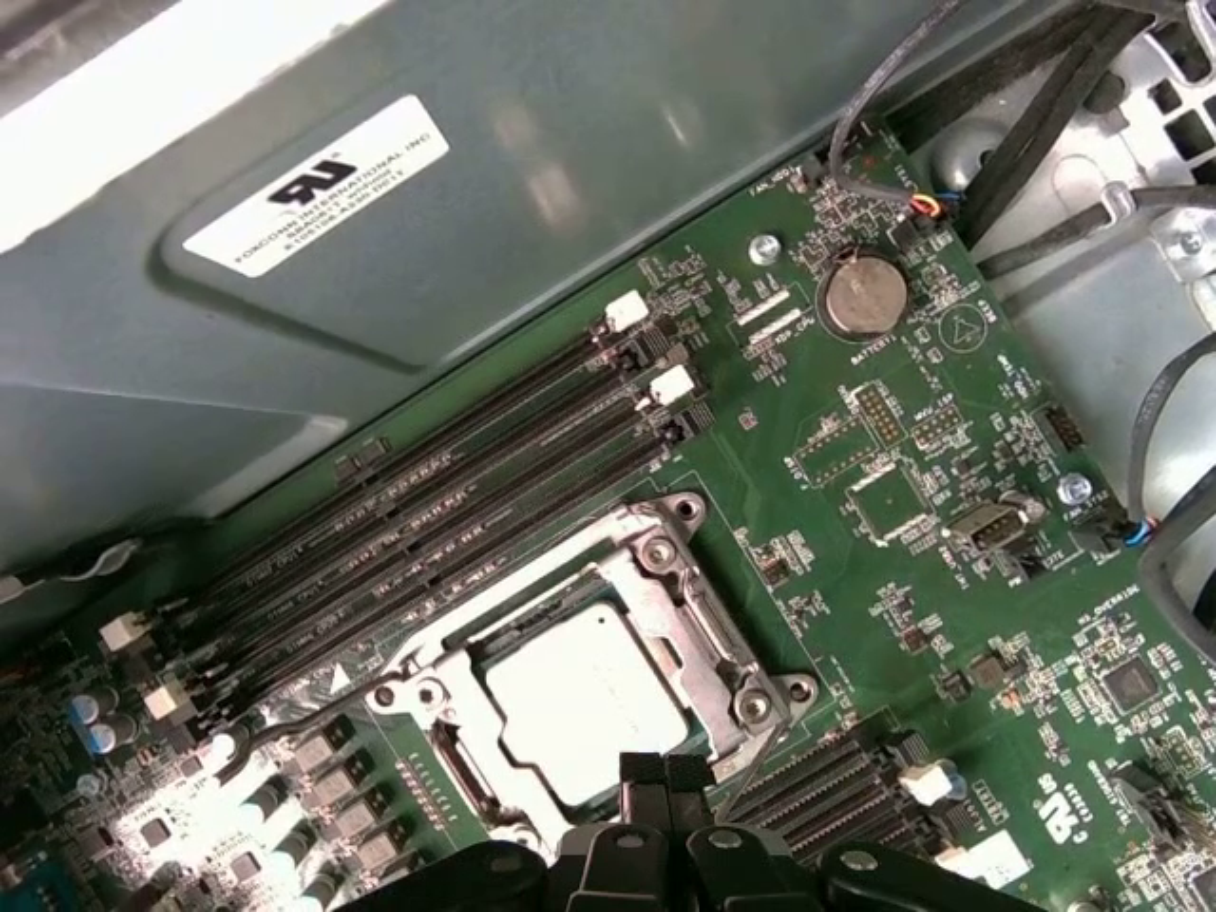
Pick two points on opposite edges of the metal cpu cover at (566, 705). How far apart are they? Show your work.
True size ~ 8.2 cm
Edges: (452, 776), (724, 609)
Apparent size = sqrt((724 - 452)**2 + (776 - 609)**2) = 319 px
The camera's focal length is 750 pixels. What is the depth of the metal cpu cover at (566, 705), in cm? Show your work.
Depth = focal length * true size / apparent size = 750 * 8.2 / 319 = 19.3 cm
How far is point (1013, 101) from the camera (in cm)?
20.3
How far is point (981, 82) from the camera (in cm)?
20.3
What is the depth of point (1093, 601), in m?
0.19
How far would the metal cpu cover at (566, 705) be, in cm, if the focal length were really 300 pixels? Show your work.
Depth = focal length * true size / apparent size = 300 * 8.2 / 319 = 7.7 cm
